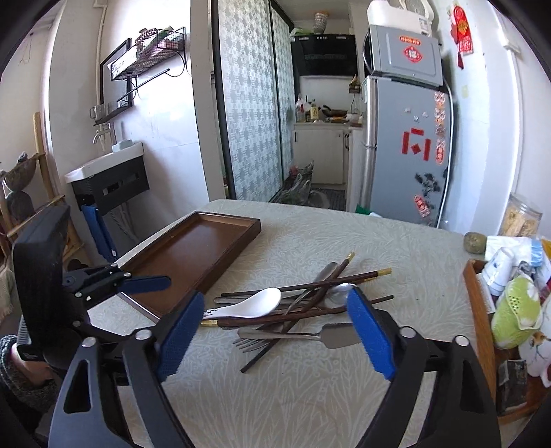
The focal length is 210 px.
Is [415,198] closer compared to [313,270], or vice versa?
[313,270]

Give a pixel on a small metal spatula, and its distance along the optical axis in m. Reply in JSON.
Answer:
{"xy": [339, 336], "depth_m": 0.222}

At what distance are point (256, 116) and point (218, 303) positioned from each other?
4.432ft

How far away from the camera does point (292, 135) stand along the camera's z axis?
2077 millimetres

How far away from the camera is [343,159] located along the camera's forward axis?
2.04 meters

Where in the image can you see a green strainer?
(517,310)

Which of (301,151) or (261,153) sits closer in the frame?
(261,153)

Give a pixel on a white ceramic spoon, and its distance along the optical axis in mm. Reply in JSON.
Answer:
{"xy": [248, 305], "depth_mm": 261}

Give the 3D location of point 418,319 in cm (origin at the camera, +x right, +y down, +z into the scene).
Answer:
(19.2, 11.7, 21.8)

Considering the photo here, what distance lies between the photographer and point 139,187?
921mm

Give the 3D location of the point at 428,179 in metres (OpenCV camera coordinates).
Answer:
(0.682, -0.234, 0.735)

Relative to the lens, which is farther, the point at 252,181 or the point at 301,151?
the point at 301,151

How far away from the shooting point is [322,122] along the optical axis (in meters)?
2.01

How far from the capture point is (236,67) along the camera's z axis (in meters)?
0.93

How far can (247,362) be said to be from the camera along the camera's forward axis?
202 mm

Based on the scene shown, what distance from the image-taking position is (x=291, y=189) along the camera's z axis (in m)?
1.86

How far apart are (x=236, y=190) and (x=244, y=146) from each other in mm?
280

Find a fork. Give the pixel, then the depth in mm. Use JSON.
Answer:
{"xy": [251, 345], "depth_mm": 223}

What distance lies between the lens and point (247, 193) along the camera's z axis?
4.378 ft

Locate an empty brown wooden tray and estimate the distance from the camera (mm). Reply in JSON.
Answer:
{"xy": [193, 255], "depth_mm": 373}

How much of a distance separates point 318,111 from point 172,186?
180.5cm

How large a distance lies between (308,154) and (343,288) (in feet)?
6.86
